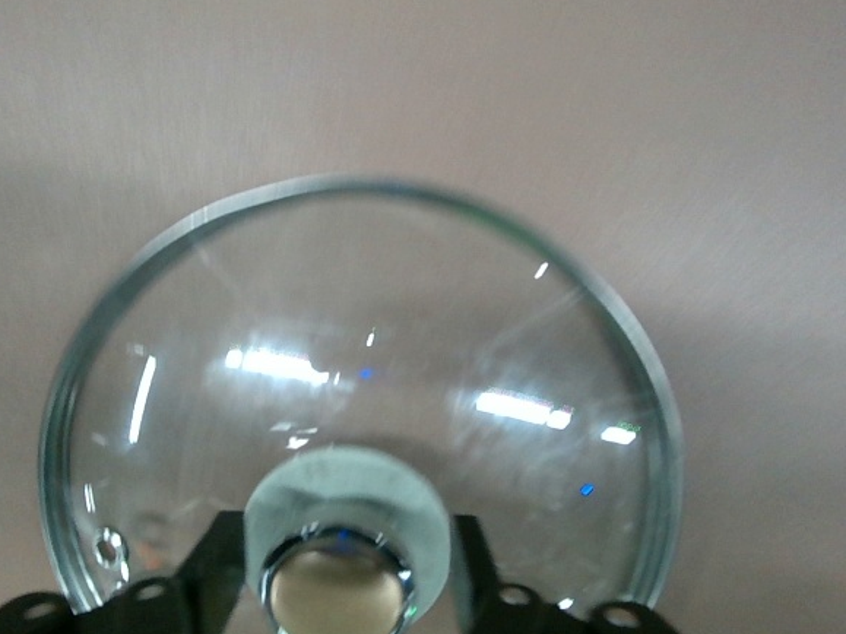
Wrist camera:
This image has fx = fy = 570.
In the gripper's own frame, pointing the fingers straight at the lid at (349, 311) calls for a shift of 2 mm left and 71 mm up.
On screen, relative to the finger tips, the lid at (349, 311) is higher.
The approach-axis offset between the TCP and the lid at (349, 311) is 50 mm.
